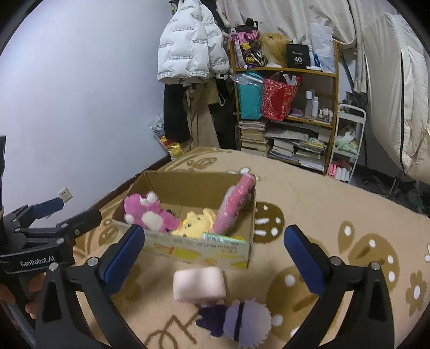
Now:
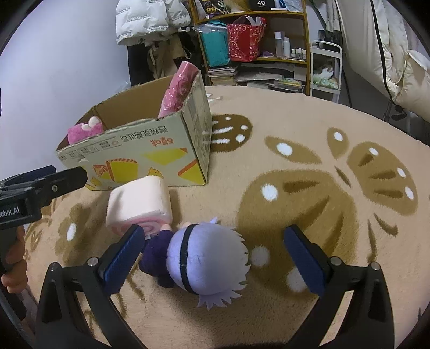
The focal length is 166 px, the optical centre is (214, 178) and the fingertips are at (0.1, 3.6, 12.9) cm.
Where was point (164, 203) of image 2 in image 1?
[223, 289]
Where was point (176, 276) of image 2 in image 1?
[229, 333]
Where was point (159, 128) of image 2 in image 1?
[231, 247]
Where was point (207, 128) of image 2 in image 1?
[252, 224]
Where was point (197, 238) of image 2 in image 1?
[246, 314]
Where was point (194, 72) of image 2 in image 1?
[253, 185]
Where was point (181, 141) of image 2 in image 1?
[243, 253]
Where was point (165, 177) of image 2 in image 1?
[220, 264]
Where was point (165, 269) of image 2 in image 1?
[221, 328]
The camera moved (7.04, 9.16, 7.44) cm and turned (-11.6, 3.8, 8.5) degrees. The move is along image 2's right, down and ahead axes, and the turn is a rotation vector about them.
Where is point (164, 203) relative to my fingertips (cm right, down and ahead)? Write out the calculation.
Match in image 1: (223, 289)
Lens distortion: too large to triangulate
Depth ≈ 16.3 cm
Right of the camera ≈ -5.2 cm
Down from the camera ≈ 2.6 cm
From the fingertips = (right, down, depth) - fingertips = (-5.2, 2.6, 16.3) - (0.1, 3.6, 12.9) = (-5.3, -1.0, 3.4) cm
If I closed now, would that point be between the fingertips? no
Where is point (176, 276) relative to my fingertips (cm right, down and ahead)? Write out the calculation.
Match in image 1: (229, 333)
Lens distortion: too large to triangulate
Depth ≈ 11.7 cm
Right of the camera ≈ -3.2 cm
Down from the camera ≈ 8.1 cm
From the fingertips = (right, down, depth) - fingertips = (-3.2, 8.1, 11.7) - (0.1, 3.6, 12.9) = (-3.3, 4.5, -1.2) cm
If I closed now, would that point be between the fingertips? no
